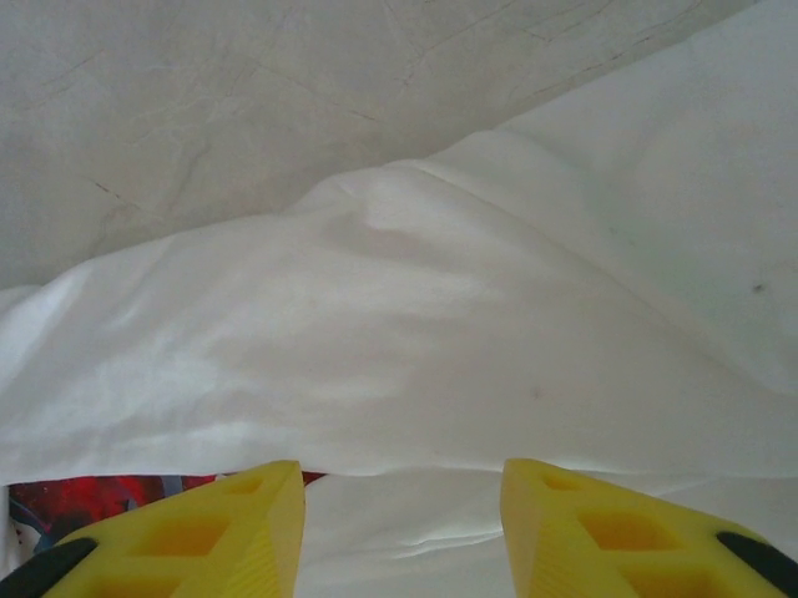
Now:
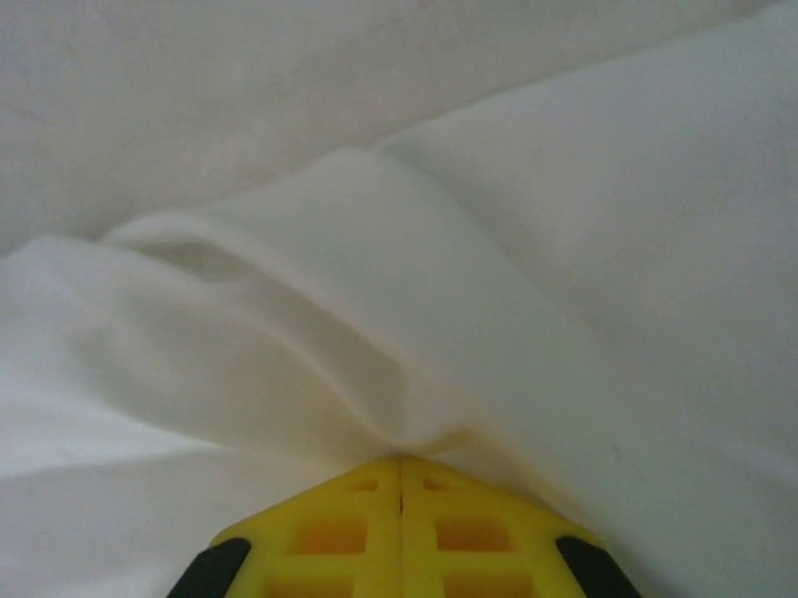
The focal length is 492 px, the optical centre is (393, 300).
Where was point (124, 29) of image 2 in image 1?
[443, 79]
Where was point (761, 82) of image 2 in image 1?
out of view
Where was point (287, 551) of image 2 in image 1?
on the gripper
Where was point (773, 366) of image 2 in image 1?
out of view
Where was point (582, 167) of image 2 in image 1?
[704, 149]
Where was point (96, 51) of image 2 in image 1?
[425, 90]
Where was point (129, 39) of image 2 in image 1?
[445, 84]
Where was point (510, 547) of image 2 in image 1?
on the gripper
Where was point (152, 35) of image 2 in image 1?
[459, 82]
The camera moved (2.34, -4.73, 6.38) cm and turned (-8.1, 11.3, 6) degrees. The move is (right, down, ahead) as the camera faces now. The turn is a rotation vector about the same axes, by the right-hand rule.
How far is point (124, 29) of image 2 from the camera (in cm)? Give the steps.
Same point in image 1: (443, 79)
Lens distortion: small
With the camera's turn undone = (443, 79) rotated by (8.1, -11.3, -6) degrees = (316, -11)
Parallax in x = 316 - 124 = 192 px
Pixels from centre = 316 - 393 = -77 px
Depth = (focal length * move right - pixels from centre * move ahead) / parallax = (492 * 2.34 - (-77) * 6.38) / 192 = (1151.28 - (-491.26)) / 192 = 1642.54 / 192 = 8.6 cm
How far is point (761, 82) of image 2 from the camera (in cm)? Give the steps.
Same point in image 1: out of view, so can't triangulate
Depth: about 6.6 cm
